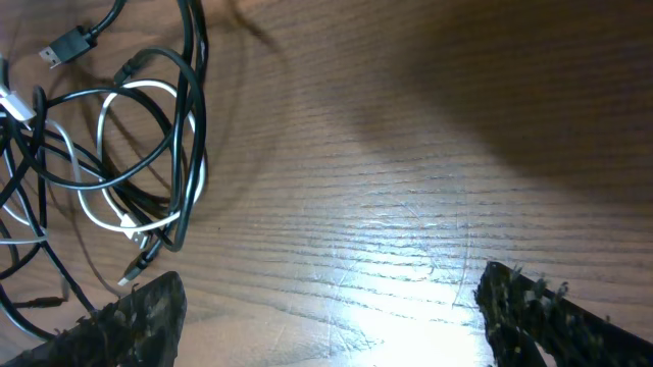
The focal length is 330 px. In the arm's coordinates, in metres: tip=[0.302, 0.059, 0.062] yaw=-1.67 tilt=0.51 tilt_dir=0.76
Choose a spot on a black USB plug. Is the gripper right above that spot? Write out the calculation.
Black USB plug: pixel (76, 42)
Going straight down, the gripper lands at: (383, 239)
Gap right in the picture ≈ -0.211 m
Gap up in the picture ≈ 0.117 m
Picture right, in the arm's axes = (cos(yaw), sin(yaw)) = (cos(-1.67), sin(-1.67)) = (-0.099, -0.995)
Picture up, in the arm's axes = (-sin(yaw), cos(yaw)) = (0.995, -0.099)
Move = gap right · picture right + gap up · picture up = -0.211 · (-0.099, -0.995) + 0.117 · (0.995, -0.099) = (0.137, 0.198) m
New position = tip + move = (0.302, 0.059) + (0.137, 0.198) = (0.439, 0.257) m
Length of the move = √(0.137² + 0.198²) = 0.241 m
Lined up (within 0.02 m)? 0.241 ≥ 0.02, so no
